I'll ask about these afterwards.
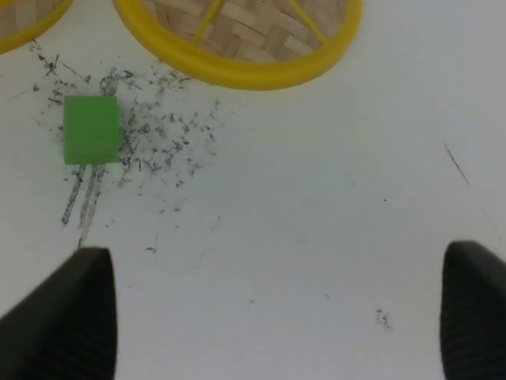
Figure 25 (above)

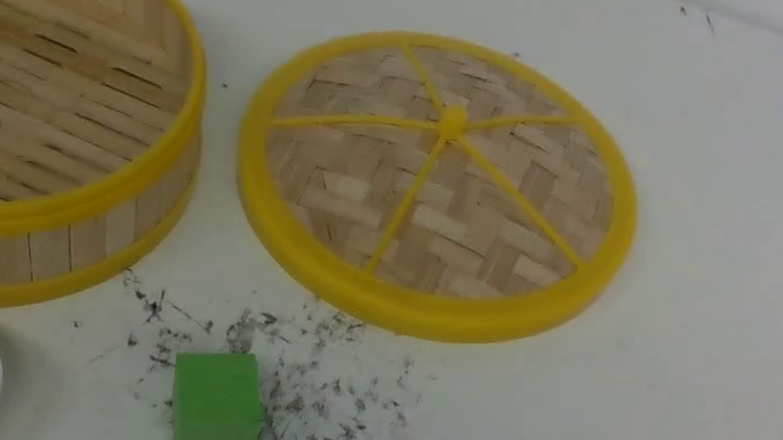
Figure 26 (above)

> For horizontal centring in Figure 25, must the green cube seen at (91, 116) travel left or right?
Right.
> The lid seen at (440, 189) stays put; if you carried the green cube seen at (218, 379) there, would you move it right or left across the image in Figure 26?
Right.
